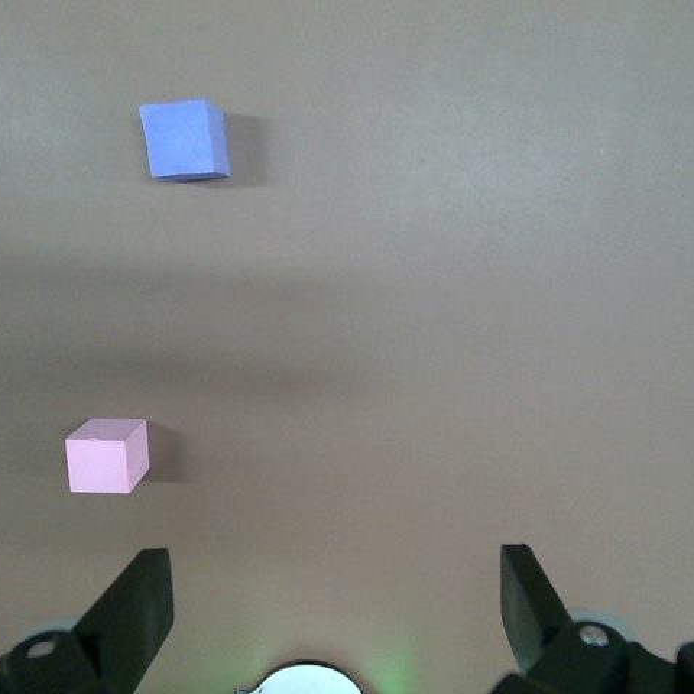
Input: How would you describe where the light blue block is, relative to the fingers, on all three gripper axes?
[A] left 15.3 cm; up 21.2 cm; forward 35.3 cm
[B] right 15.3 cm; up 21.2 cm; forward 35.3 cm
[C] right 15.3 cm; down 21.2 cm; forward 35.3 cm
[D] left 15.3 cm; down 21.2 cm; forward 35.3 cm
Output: [A]
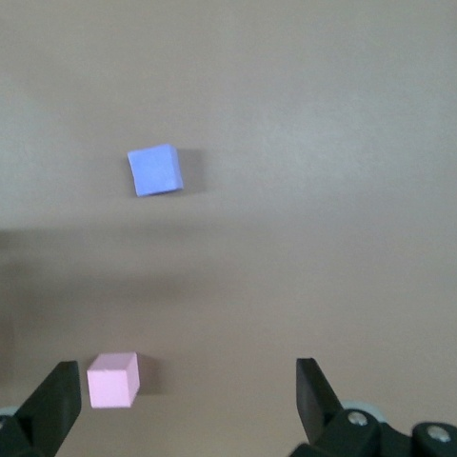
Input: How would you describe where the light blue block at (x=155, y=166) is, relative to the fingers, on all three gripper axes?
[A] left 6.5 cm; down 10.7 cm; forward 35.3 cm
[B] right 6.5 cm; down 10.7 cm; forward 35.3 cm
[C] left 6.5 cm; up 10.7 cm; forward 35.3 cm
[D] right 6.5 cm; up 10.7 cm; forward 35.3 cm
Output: [C]
